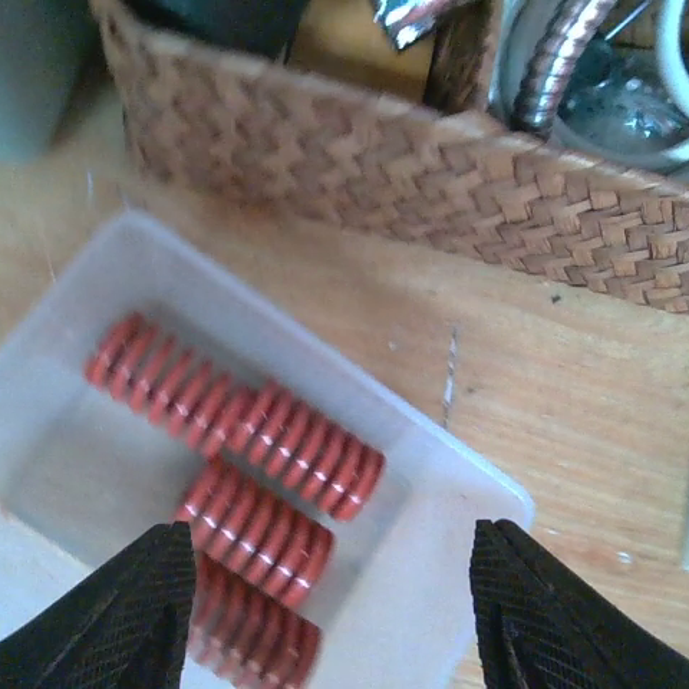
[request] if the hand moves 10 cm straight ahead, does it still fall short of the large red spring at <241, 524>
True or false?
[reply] false
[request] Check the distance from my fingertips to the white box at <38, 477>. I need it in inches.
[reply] 5.8
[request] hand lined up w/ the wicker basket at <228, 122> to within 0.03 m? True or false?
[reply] false
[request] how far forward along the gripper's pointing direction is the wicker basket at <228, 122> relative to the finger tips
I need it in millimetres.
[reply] 109
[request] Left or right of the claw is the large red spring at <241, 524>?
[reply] left
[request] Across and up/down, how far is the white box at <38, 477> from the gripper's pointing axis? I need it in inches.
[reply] left: 4.1, down: 2.2
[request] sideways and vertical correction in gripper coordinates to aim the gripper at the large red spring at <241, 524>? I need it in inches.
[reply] left: 1.2, down: 2.3
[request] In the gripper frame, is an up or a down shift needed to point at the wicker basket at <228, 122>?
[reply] up
